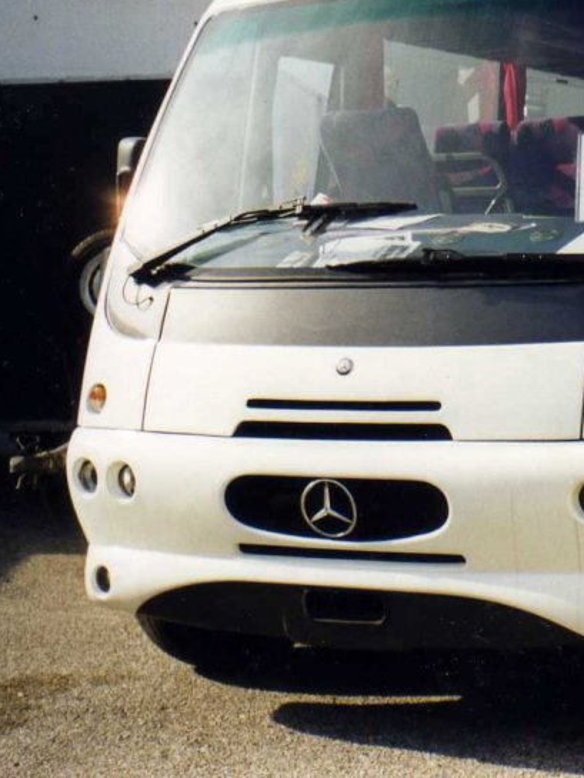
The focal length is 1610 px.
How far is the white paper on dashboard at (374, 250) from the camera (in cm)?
505.1
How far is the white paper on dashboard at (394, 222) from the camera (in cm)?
516.4
